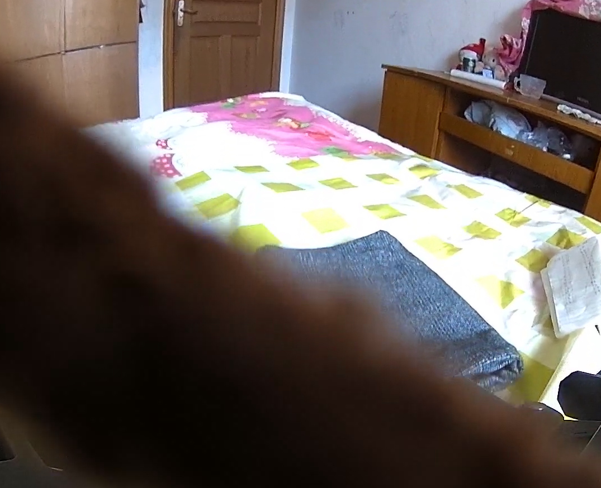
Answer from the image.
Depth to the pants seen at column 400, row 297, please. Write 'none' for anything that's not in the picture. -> 15.4 inches.
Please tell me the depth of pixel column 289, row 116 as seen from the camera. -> 45.1 inches.
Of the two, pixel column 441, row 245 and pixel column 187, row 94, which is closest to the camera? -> Pixel column 441, row 245.
